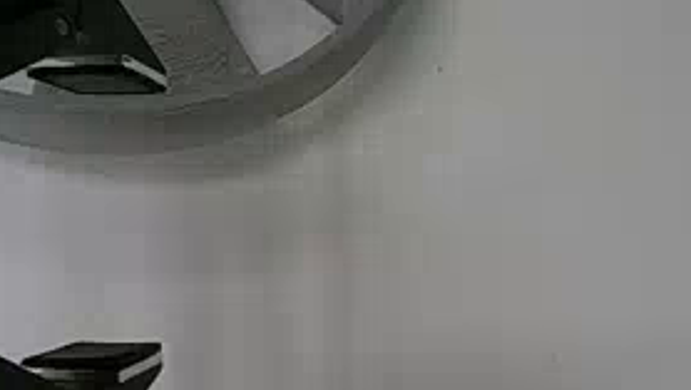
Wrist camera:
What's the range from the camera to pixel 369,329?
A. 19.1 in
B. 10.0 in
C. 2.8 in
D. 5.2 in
B
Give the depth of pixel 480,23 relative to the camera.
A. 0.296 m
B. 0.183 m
A
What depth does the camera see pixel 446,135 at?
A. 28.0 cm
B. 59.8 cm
A
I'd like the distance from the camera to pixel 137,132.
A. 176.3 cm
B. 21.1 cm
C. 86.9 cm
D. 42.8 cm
B
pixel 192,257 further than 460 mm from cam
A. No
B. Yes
A
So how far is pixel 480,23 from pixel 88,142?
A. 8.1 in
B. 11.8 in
A
